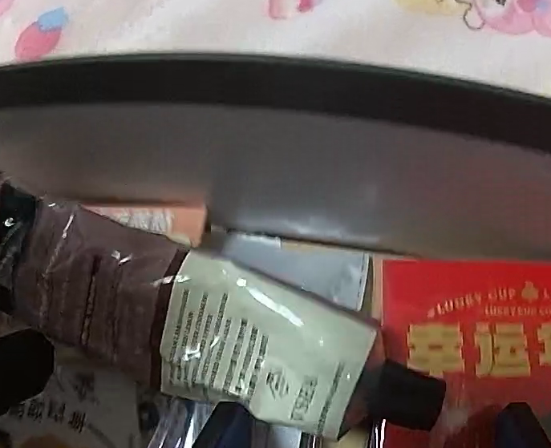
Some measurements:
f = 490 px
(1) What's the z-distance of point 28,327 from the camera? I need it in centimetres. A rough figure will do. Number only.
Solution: 12
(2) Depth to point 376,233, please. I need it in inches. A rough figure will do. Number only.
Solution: 5
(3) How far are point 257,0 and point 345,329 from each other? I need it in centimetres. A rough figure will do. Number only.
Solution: 17
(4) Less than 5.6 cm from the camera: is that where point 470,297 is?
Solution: No.
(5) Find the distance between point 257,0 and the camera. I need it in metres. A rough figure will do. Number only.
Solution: 0.22
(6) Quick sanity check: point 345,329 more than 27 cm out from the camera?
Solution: No.
